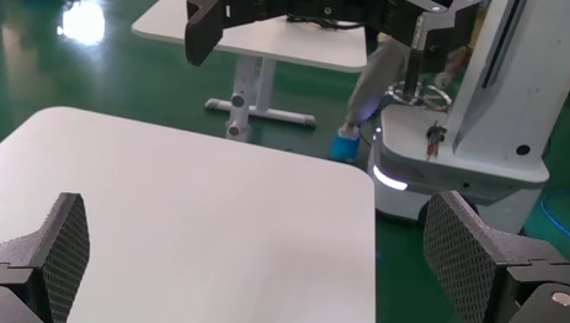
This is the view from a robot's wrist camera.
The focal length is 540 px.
1. In this picture, how far from the camera is the spot at (212, 252)? Tell me briefly.
Roughly 0.7 m from the viewpoint.
2. Estimate how far from the lens the spot at (91, 44) is. Tell me briefly.
I'd say 2.9 m.
3. If I'm looking through this camera, how far away is the spot at (559, 159)? Tell me briefly.
It's roughly 2.8 m from the lens.
